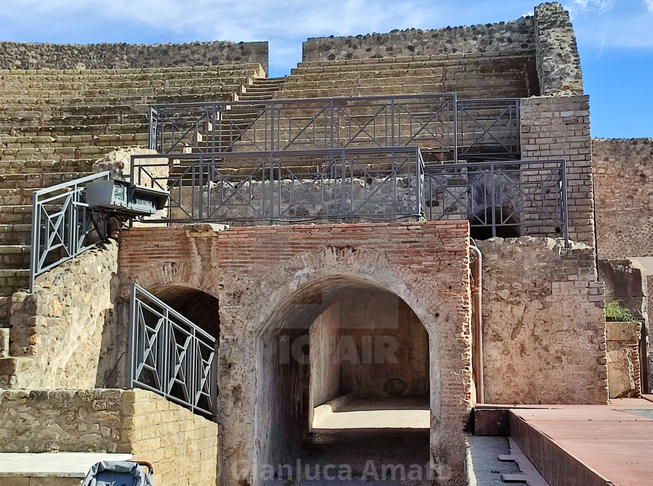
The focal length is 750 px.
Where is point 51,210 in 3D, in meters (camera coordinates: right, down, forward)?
(-3.79, -0.45, 10.34)

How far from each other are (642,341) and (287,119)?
7843 millimetres

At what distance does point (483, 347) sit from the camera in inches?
382

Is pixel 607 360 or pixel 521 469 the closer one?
pixel 521 469

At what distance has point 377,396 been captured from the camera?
19094mm

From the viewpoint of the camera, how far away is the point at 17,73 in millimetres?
19719

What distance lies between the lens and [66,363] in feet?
28.2

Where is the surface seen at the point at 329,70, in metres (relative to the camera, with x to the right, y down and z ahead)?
(0.06, -4.07, 17.69)

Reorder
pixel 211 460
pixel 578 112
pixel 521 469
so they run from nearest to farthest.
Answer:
1. pixel 521 469
2. pixel 211 460
3. pixel 578 112

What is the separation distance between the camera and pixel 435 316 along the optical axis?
8.91 metres

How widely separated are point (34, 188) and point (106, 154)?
1303mm

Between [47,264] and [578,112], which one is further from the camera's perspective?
[578,112]

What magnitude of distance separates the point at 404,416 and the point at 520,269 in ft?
20.7

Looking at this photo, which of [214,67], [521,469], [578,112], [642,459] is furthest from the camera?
[214,67]

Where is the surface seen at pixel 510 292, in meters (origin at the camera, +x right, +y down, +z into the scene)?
(2.39, 0.64, 9.74)

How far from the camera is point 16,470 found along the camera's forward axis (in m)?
6.27

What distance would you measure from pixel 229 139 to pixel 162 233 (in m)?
5.19

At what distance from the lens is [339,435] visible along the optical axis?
42.7 ft

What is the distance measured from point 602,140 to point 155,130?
1249 centimetres

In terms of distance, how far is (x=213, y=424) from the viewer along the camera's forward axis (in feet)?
29.2

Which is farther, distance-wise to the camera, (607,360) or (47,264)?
(607,360)

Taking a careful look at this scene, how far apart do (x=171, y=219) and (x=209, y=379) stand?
2.48 m

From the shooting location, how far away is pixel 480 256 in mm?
9664
